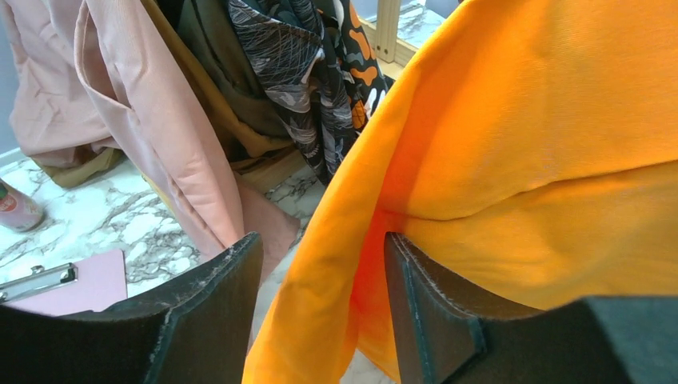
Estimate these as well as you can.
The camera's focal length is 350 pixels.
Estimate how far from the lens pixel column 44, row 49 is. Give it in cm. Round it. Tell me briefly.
Looks like 47 cm.

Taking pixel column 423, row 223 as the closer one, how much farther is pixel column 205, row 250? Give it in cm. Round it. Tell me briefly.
Close to 16 cm.

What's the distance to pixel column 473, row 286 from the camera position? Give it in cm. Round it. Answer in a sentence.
I'd estimate 9 cm.

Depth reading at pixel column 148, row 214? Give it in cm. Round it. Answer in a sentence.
It's roughly 53 cm from the lens.

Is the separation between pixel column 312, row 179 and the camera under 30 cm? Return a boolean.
False

